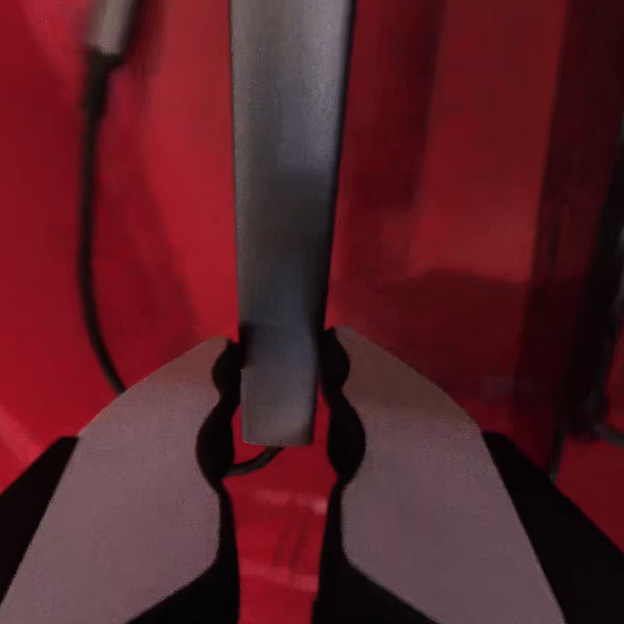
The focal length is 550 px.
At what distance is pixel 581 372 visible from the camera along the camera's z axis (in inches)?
3.48

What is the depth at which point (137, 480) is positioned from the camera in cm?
8.0

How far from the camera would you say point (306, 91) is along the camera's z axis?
103 mm

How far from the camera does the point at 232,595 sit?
0.229 ft

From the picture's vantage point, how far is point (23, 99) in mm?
150

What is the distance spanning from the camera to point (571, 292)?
158 mm

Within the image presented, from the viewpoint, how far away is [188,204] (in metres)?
0.179
